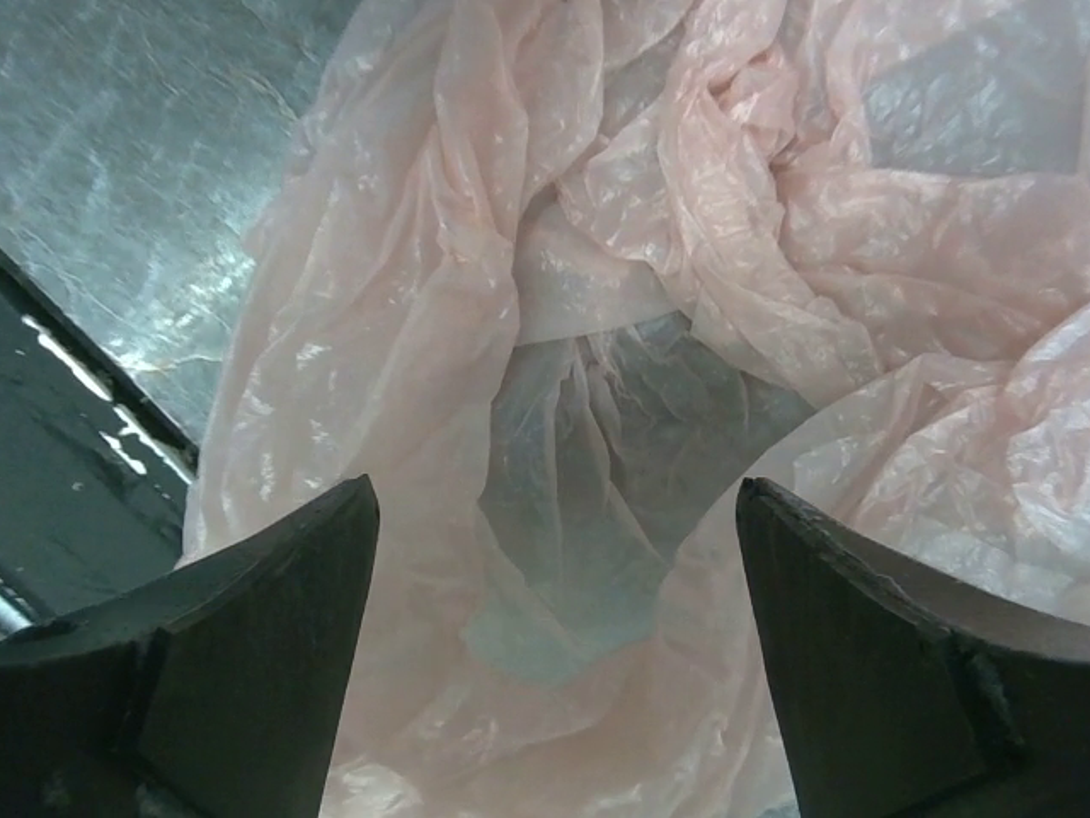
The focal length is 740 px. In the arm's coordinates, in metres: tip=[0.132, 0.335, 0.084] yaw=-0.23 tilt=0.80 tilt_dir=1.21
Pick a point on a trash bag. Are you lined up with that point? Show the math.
Trash bag: pixel (840, 247)
Going straight down, the gripper lands at: (526, 443)
Offset right in the picture ≈ 0.084 m
Offset up in the picture ≈ 0.057 m
Picture right, in the arm's axes = (cos(yaw), sin(yaw)) = (cos(-0.23), sin(-0.23)) = (0.974, -0.228)
Picture up, in the arm's axes = (-sin(yaw), cos(yaw)) = (0.228, 0.974)
Move = offset right × picture right + offset up × picture up = 0.084 × (0.974, -0.228) + 0.057 × (0.228, 0.974) = (0.095, 0.036) m
New position = tip + move = (0.132, 0.335) + (0.095, 0.036) = (0.227, 0.371) m
Distance to move = √(0.095² + 0.036²) = 0.102 m
Lined up (within 0.02 m)? 0.102 ≥ 0.02, so no
